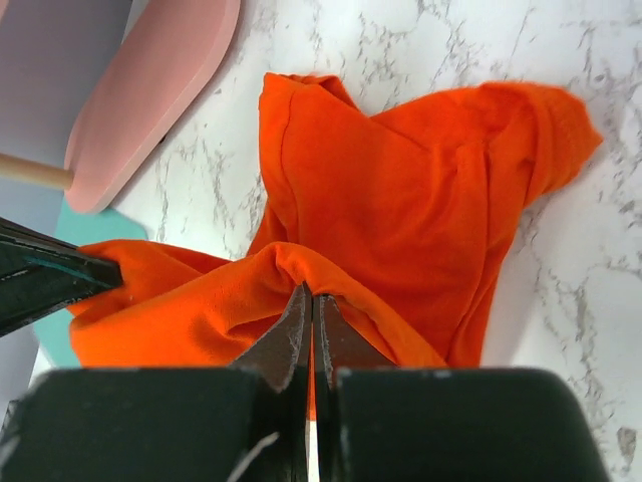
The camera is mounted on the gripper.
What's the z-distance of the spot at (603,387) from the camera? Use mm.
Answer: 191mm
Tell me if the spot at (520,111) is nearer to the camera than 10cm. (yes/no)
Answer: no
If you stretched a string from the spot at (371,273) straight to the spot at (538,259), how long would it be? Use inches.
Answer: 3.8in
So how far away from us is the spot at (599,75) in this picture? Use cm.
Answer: 21.0cm
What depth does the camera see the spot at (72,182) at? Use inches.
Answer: 22.1in
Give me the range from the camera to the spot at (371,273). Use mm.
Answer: 256mm
